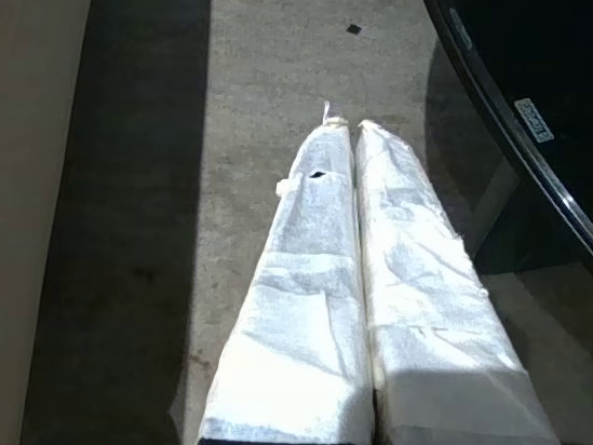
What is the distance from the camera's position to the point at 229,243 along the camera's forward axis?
771 millimetres

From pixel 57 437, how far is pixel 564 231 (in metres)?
0.521

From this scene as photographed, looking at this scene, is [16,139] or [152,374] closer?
[16,139]

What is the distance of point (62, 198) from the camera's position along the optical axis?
2.513ft

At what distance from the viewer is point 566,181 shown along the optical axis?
33.5 cm

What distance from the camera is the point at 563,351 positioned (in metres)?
0.767

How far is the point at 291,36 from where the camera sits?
91.0cm

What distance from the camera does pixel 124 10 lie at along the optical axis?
0.891 metres

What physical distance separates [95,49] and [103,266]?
0.291m

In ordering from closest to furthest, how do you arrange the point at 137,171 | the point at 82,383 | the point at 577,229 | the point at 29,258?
the point at 577,229
the point at 29,258
the point at 82,383
the point at 137,171

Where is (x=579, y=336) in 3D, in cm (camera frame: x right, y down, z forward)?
(30.8, 12.4, 77.7)

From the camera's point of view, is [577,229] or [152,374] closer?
[577,229]

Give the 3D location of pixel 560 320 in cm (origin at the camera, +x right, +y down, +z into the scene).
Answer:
(29.0, 10.7, 78.3)

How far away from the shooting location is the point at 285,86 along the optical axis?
0.873 meters

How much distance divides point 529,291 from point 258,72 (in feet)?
1.363

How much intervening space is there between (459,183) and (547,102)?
50.4 centimetres

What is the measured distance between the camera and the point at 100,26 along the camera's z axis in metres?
0.873

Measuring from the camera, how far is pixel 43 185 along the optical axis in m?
0.514

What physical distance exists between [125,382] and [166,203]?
7.86 inches

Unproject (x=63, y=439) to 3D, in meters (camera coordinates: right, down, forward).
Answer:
(-0.220, 0.203, 0.665)

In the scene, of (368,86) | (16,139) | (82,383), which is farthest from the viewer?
(368,86)

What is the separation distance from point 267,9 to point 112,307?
1.477 feet
